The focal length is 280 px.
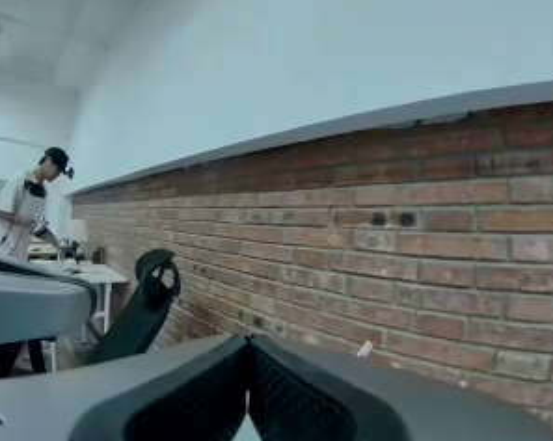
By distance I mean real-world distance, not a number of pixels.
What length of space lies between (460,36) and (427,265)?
486mm

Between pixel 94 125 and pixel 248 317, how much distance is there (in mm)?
2596

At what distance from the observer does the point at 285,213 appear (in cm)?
88.7

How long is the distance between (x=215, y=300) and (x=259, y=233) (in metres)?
0.356

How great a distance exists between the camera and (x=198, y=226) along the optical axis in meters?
1.207

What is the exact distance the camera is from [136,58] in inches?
66.83

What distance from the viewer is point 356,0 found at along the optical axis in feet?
1.934

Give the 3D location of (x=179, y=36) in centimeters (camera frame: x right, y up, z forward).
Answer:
(-49.7, 96.5, 124.6)

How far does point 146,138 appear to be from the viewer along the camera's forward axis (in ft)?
4.502

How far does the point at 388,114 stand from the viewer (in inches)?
22.96

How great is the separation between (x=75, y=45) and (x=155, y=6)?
1.765 meters

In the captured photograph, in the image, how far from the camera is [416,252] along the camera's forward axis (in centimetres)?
62.3

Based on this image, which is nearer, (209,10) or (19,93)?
(209,10)

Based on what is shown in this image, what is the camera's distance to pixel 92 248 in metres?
2.265

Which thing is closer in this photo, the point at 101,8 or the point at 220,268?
the point at 220,268

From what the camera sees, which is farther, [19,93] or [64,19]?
[19,93]

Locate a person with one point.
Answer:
(30, 201)

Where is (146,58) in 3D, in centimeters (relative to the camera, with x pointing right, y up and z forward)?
(-84.6, 106.1, 155.9)
